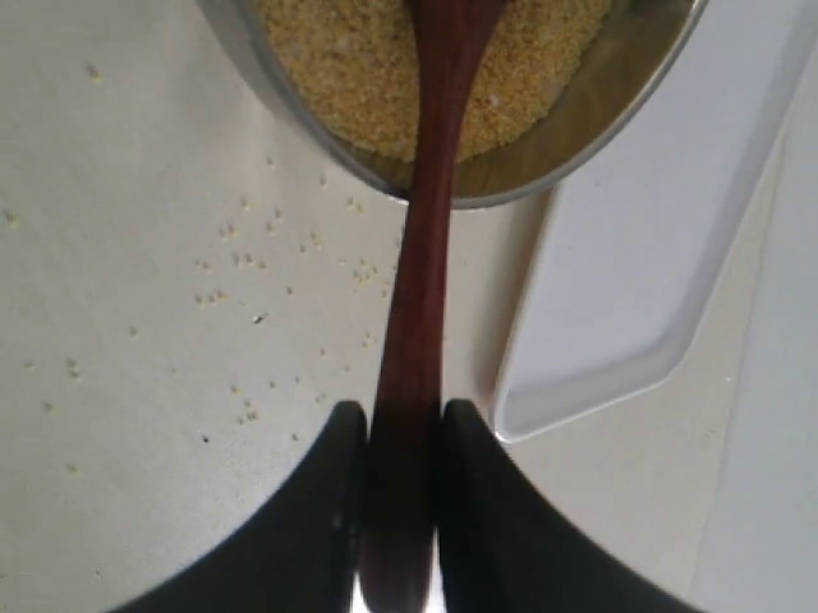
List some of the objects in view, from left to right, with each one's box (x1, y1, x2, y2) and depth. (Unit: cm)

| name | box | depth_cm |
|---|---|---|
| metal bowl | [199, 0, 707, 208] | 15.9 |
| white plastic tray | [493, 0, 818, 441] | 33.3 |

